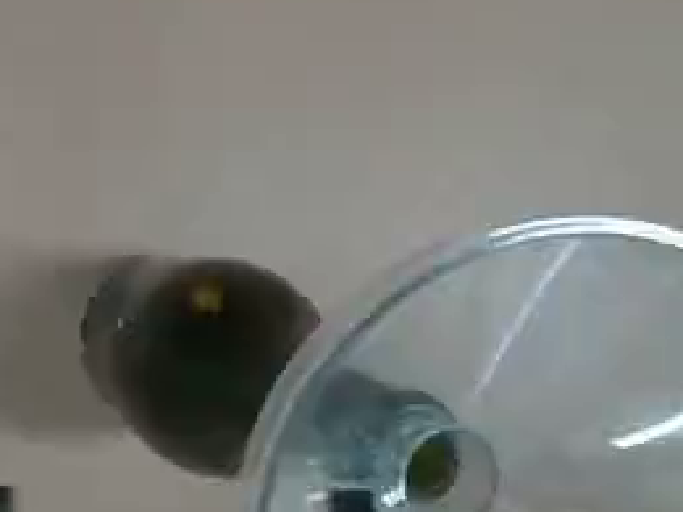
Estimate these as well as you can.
**Looking at this photo, what's the depth of the surface at (6, 400) (cm)? A rough figure will do. Leave out the unit.**
49

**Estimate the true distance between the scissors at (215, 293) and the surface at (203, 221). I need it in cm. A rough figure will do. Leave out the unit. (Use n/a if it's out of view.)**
n/a

